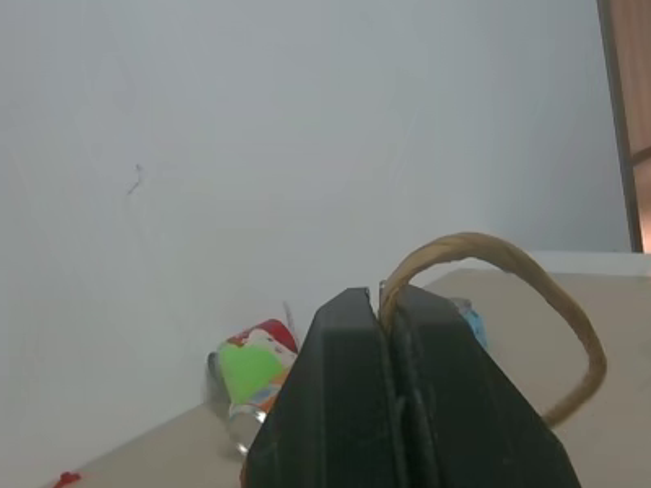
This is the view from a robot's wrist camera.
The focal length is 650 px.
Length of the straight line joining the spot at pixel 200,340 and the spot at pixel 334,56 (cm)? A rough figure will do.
About 40 cm.
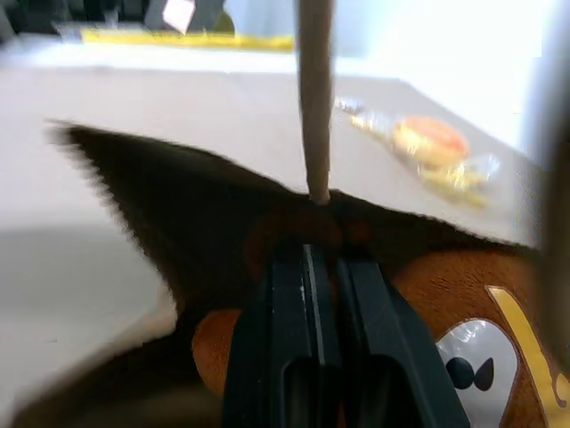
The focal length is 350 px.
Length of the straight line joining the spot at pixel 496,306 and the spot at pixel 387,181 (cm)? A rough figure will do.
About 30 cm.
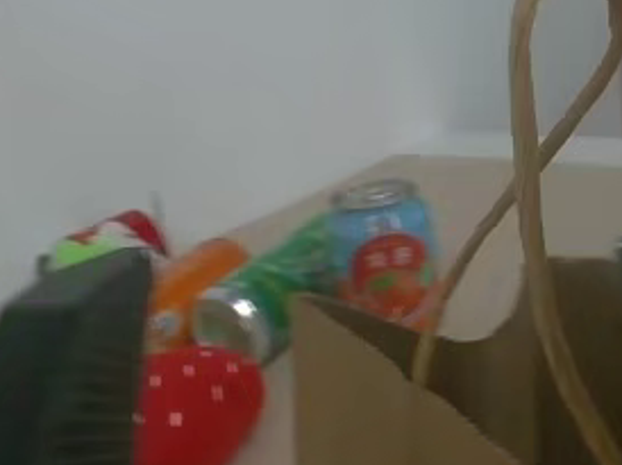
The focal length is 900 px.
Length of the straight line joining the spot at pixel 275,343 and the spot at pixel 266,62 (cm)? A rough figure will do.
About 36 cm.
